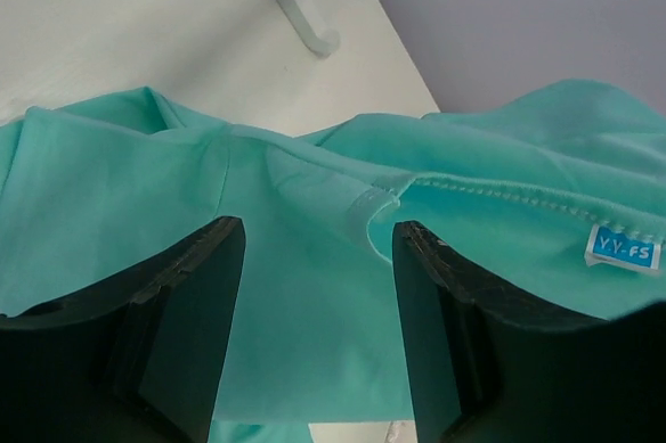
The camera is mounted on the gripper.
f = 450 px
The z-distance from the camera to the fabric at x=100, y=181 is 27.8 cm.
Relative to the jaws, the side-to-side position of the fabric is 14.1 cm to the left.
